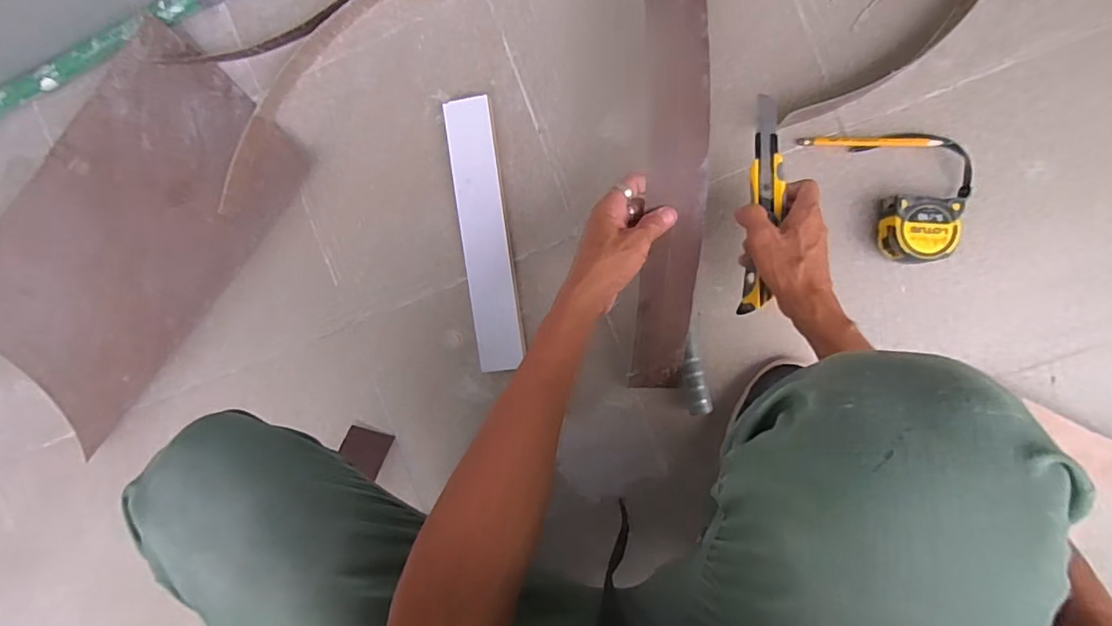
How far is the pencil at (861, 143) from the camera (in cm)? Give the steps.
Opposite edges: (795, 143), (945, 141)
True span parallel to the image plane ≈ 15.5 cm
Span in pixels = sqrt((945 - 795)^2 + (143 - 141)^2) = 150 px
Focal length ≈ 530 px
Depth = focal length * true span / span in pixels = 530 * 15.5 / 150 = 54.8 cm
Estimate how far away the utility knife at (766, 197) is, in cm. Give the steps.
Opposite edges: (773, 98), (752, 312)
True span parallel to the image plane ≈ 20.5 cm
Span in pixels = sqrt((773 - 752)^2 + (312 - 98)^2) = 215 px
Depth = focal length * true span / span in pixels = 530 * 20.5 / 215 = 50.5 cm
